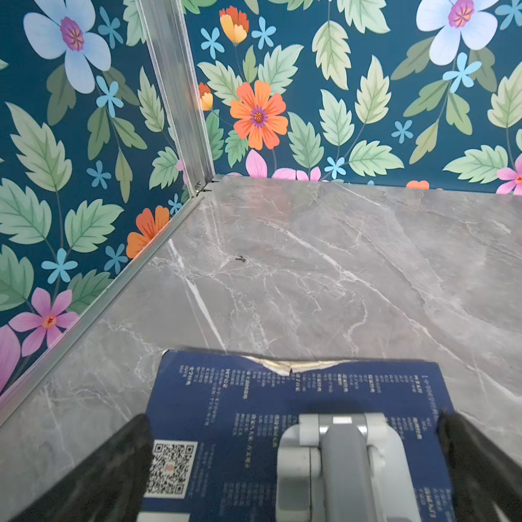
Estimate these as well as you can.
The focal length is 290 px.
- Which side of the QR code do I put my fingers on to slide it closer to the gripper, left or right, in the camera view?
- Left
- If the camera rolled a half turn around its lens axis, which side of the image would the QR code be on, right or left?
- Right
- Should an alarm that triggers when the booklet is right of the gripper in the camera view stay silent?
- Yes
